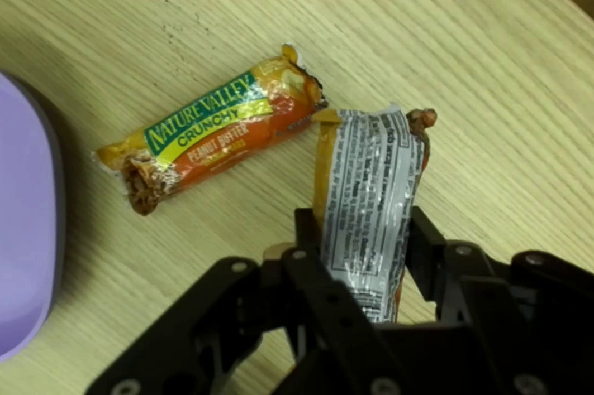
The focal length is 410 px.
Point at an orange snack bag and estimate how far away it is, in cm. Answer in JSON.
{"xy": [254, 112], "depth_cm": 20.9}
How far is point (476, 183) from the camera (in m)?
0.238
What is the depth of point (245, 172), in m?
0.242
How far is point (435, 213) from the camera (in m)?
0.242
